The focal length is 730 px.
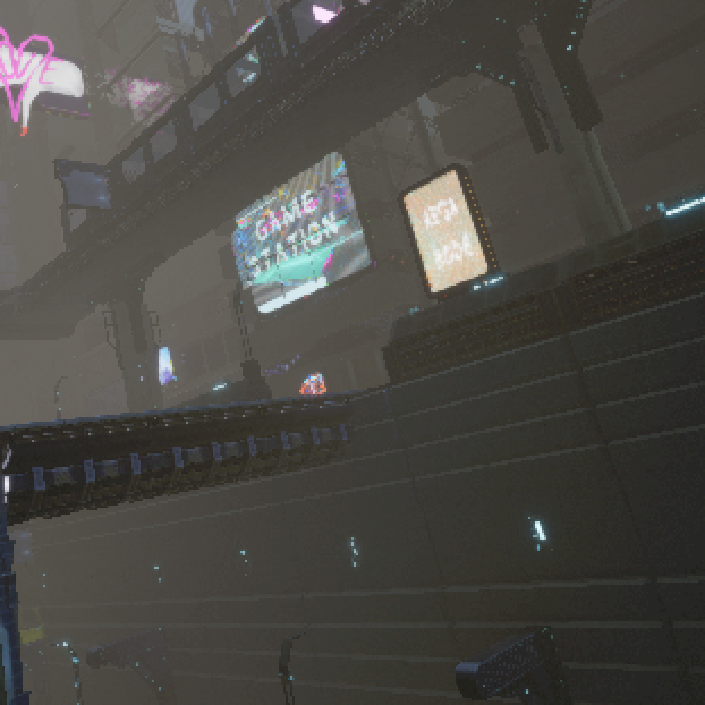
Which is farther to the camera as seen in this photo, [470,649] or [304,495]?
[304,495]

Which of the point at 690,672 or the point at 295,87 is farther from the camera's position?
the point at 295,87

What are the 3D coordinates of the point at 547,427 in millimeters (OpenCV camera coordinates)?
(4877, 1794, 20856)

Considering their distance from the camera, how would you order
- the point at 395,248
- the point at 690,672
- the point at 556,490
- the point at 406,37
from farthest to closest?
the point at 395,248, the point at 406,37, the point at 556,490, the point at 690,672

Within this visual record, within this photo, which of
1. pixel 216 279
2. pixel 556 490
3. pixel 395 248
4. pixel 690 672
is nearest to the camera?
pixel 690 672

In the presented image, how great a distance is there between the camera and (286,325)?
137 ft

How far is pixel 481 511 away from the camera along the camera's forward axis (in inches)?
885

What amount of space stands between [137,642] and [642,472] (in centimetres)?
2189

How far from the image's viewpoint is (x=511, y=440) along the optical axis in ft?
70.6

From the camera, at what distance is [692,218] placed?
752 inches

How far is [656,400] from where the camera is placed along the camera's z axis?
62.7 feet

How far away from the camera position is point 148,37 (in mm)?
57237

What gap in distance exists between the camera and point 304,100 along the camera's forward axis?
27163 mm

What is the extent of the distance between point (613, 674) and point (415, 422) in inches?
304

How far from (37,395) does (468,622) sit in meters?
60.1

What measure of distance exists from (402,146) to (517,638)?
28.9 meters

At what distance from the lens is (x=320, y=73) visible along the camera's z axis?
2613 centimetres

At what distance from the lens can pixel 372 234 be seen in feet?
123

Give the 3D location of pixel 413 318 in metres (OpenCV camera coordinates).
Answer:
(1.78, -1.25, 24.41)

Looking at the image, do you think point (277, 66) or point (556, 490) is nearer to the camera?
point (556, 490)

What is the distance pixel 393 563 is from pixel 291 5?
20.4 metres

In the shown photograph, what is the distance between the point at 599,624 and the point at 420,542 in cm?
534

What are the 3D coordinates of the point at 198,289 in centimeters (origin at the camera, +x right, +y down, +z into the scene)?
(-1194, -497, 5402)
